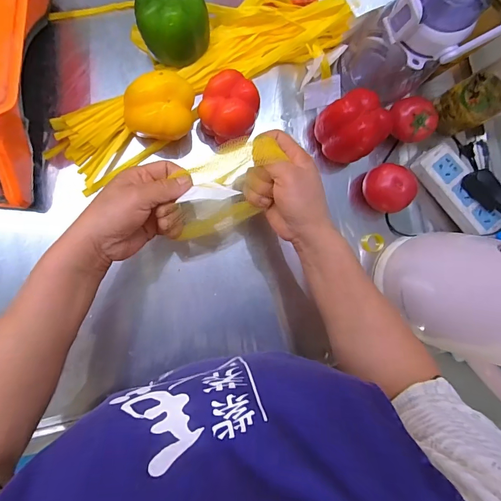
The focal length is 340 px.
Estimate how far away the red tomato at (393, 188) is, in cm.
49.1
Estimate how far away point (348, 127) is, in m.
0.433
